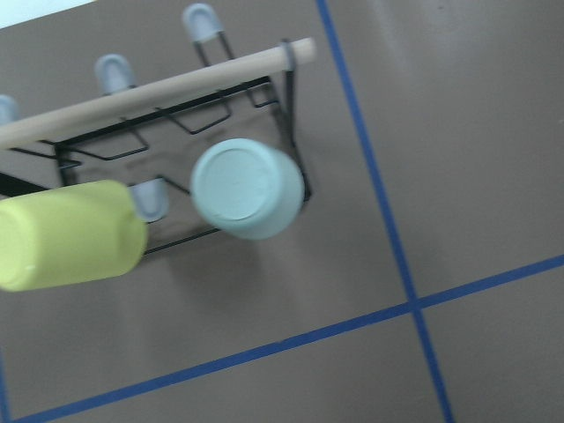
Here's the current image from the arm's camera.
(1) Who's closer to the camera, the counter @ (458, 132) or the black rack @ (291, 115)? Format: JSON
Solution: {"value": "black rack"}
(2) How much distance separates the camera from the yellow cup @ (71, 234) in inches? Format: JSON
Solution: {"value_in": 10.2}
(3) Can you tell me which is farther away, the spot at pixel (408, 312) or the spot at pixel (287, 63)? Format: JSON
Solution: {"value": "spot at pixel (408, 312)"}
(4) If you stretched a string from the black rack @ (291, 115) straight to the spot at pixel (168, 281), how long would it be in inches? Format: JSON
Solution: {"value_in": 8.0}
